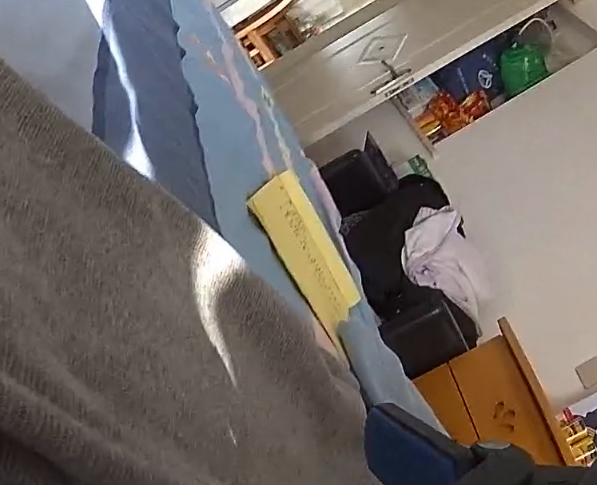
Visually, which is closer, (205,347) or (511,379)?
(205,347)

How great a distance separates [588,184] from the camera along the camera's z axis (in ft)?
7.438

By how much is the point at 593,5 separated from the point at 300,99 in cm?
171.3

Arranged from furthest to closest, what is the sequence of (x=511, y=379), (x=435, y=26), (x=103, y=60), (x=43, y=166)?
(x=435, y=26) → (x=511, y=379) → (x=103, y=60) → (x=43, y=166)

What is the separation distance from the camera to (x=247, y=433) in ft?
0.935

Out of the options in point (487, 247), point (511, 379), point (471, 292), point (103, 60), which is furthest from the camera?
point (487, 247)

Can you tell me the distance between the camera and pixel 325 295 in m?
0.731

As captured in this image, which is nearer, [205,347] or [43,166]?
[43,166]

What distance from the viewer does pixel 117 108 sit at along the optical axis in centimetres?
40.1

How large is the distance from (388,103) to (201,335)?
272.6 centimetres

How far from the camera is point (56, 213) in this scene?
22.8 centimetres

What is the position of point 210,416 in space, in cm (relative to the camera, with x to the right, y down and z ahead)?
(-3.8, 7.9, 26.0)

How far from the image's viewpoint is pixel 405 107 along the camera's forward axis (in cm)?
288.8

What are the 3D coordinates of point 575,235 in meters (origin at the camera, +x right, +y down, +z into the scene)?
(1.105, -0.038, 2.187)

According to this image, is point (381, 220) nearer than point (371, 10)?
Yes

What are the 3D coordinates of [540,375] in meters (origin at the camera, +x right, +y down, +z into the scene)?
(0.881, 0.454, 1.975)

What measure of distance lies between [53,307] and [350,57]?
10.076ft

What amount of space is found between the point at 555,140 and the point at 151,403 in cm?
259.7

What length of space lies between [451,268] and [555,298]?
0.507 metres

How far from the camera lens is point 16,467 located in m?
0.148

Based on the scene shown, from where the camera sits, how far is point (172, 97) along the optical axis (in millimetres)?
561

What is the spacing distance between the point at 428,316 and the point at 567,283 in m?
0.885

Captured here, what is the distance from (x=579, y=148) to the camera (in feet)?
7.807
